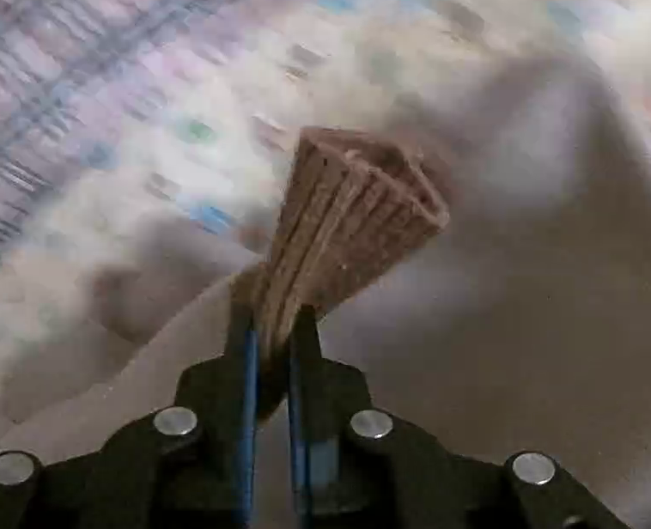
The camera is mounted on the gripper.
farther of pixel column 508, row 221 and pixel column 426, row 51 = pixel column 426, row 51
farther of pixel column 328, row 155 and pixel column 106, row 96 = pixel column 106, row 96
farther of pixel column 501, row 105 and pixel column 549, row 410 = pixel column 501, row 105
pixel column 304, row 285 depth estimate (centimetres) = 11
true distance pixel column 106, row 96 to pixel column 501, row 105 (centimetres) = 32
3D distance between pixel column 549, row 410 and pixel column 426, row 51 (centimetres) = 19
